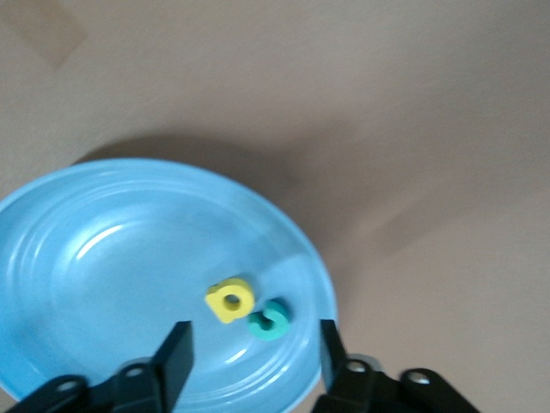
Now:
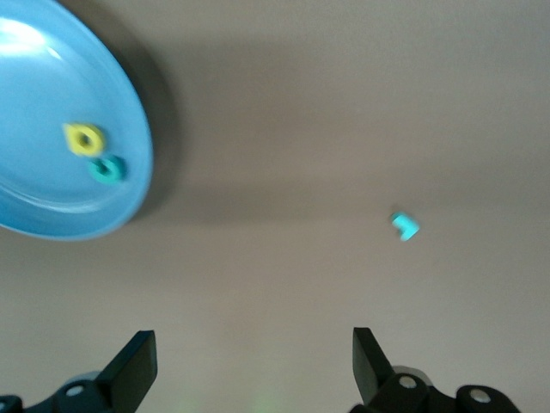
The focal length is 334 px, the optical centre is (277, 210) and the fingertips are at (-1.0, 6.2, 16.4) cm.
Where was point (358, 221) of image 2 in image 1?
out of view
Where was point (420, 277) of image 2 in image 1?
out of view
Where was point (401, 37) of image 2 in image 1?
out of view
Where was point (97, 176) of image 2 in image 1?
[263, 336]
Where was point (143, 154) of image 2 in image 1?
[302, 278]
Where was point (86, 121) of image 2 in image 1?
[223, 279]
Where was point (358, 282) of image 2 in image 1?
out of view
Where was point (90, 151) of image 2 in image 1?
[243, 310]
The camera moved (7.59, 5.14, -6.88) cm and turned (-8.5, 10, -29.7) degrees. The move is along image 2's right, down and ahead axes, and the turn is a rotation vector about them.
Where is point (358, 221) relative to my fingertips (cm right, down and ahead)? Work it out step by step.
Same point in image 1: out of view, so can't triangulate
Estimated depth ≈ 29.7 cm
Right of the camera = (x − centre x) × depth ÷ focal length = (358 − 277) × 29.7 ÷ 334 = 7.2 cm
Down from the camera = (y − centre y) × depth ÷ focal length = (221 − 210) × 29.7 ÷ 334 = 1.0 cm
Offset = (right, down, depth) − fingertips = (7.2, 1.0, 29.7) − (-1.0, 6.2, 16.4) = (8.2, -5.2, 13.3) cm
Is that point where the fingertips would close? no
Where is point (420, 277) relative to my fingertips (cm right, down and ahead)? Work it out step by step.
Same point in image 1: out of view, so can't triangulate
Estimated depth ≈ 32.8 cm
Right of the camera = (x − centre x) × depth ÷ focal length = (420 − 277) × 32.8 ÷ 334 = 14.0 cm
Down from the camera = (y − centre y) × depth ÷ focal length = (277 − 210) × 32.8 ÷ 334 = 6.6 cm
Offset = (right, down, depth) − fingertips = (14.0, 6.6, 32.8) − (-1.0, 6.2, 16.4) = (15.0, 0.4, 16.4) cm
Is that point where the fingertips would close? no
